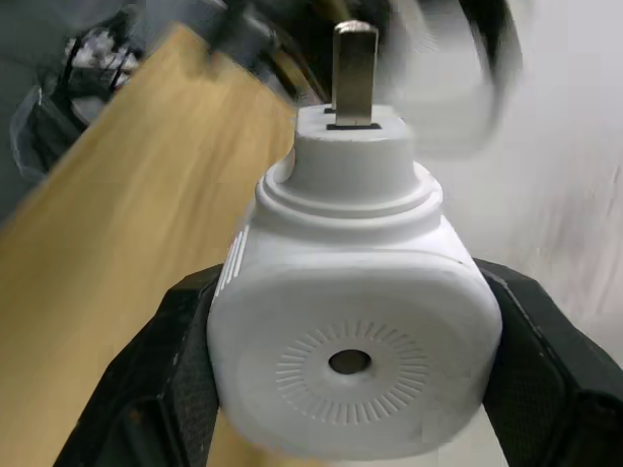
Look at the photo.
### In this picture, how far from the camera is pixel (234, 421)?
Around 3.3 inches.

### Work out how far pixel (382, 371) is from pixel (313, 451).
Around 1.0 inches.

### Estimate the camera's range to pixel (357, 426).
Around 3.3 inches.

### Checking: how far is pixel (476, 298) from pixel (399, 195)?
Around 0.9 inches.

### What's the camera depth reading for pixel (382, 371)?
Around 3.1 inches.

